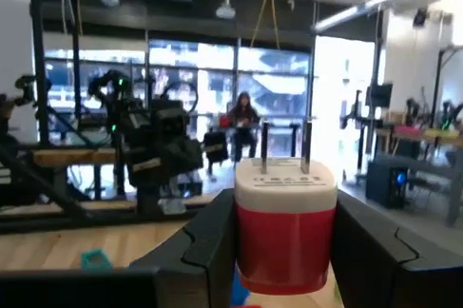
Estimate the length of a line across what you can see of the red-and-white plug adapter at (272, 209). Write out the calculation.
Real size ≈ 2.9 cm
Edge pixels: (236, 211), (335, 207)
Size in the image = √((335 − 236)² + (211 − 207)²) = 99 px
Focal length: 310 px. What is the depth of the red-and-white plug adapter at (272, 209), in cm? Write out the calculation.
Distance = focal length × real size ÷ size in the image = 310 × 2.9 ÷ 99 = 9.1 cm
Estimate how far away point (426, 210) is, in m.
3.293
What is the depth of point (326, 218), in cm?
9.0
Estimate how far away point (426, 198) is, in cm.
341.2
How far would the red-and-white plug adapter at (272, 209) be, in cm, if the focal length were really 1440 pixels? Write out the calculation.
Distance = focal length × real size ÷ size in the image = 1440 × 2.9 ÷ 99 = 42.2 cm
